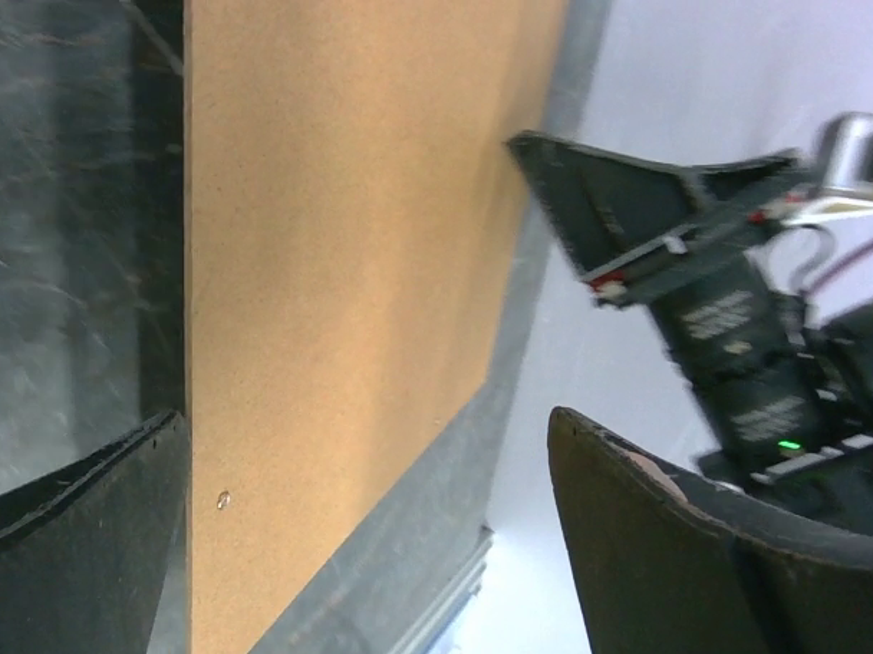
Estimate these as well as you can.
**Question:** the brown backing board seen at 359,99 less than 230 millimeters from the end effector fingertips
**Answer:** Yes.

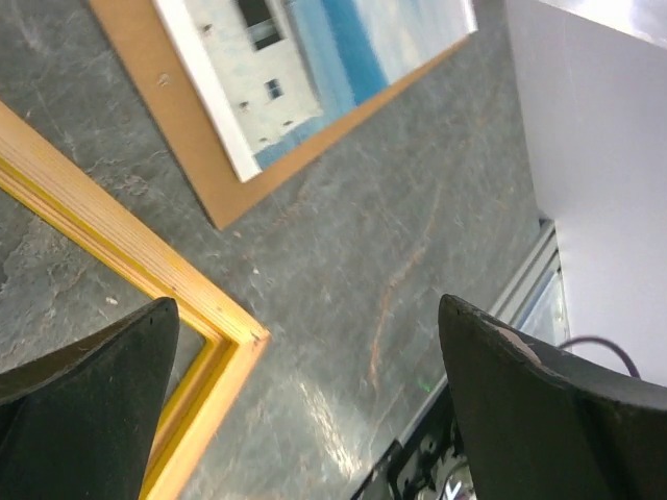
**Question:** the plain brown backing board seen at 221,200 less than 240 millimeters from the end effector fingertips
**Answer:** Yes.

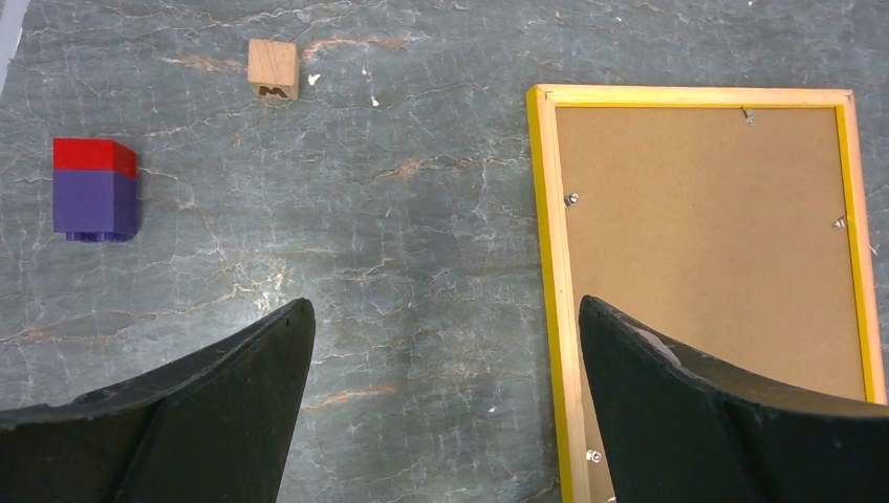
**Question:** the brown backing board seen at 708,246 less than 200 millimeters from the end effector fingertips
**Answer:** No.

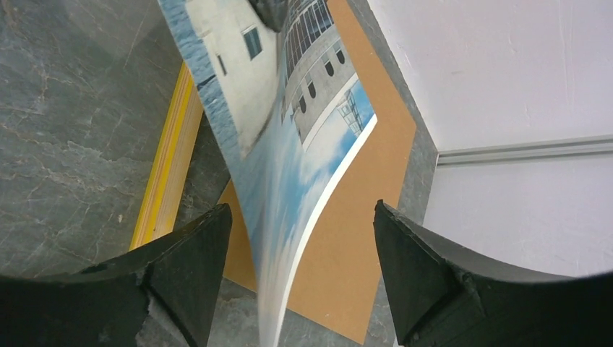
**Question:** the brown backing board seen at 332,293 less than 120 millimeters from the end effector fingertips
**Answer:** No.

